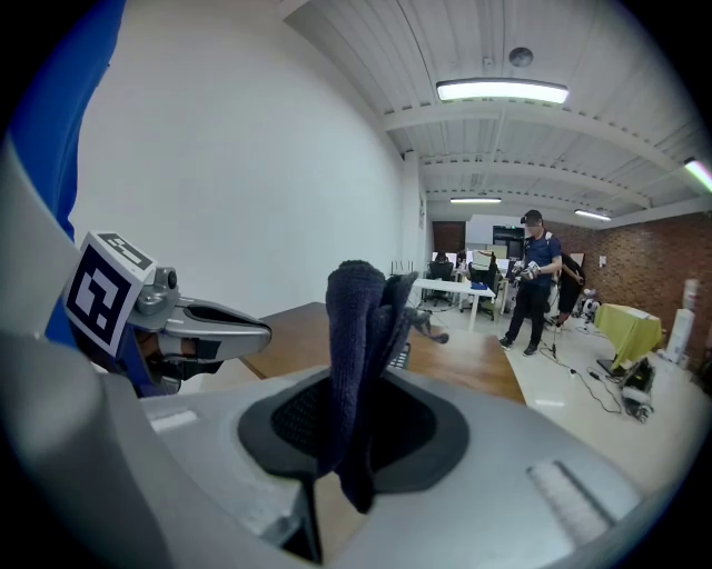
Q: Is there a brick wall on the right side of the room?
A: Yes, there is.
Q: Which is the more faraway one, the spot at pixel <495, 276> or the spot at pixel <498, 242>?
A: The spot at pixel <498, 242>.
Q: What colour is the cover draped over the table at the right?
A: Yellow-green
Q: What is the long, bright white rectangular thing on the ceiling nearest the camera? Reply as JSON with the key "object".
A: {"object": "ceiling light"}
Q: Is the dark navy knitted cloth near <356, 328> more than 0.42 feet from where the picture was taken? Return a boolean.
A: False
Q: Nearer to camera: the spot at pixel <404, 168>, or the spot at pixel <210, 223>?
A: The spot at pixel <210, 223>.
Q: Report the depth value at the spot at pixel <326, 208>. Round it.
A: 4 feet.
